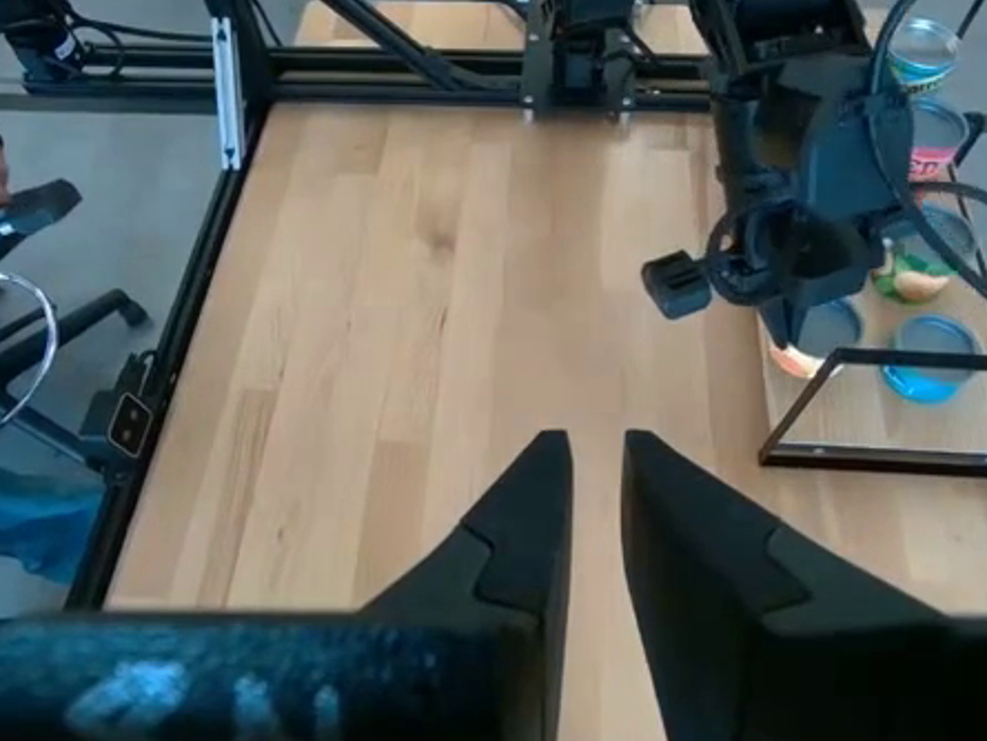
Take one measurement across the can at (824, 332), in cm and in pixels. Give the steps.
Real size ≈ 7.7 cm
Opposite edges: (780, 365), (855, 310)
Size in the image = √((855 − 780)² + (365 − 310)²) = 93 px
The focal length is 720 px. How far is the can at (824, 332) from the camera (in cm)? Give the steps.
Depth = focal length × real size / size in the image = 720 × 7.7 / 93 = 59.6 cm
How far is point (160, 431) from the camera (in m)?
0.622
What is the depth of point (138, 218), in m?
1.798
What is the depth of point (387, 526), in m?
0.574
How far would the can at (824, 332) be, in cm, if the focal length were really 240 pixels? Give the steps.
Depth = focal length × real size / size in the image = 240 × 7.7 / 93 = 19.9 cm
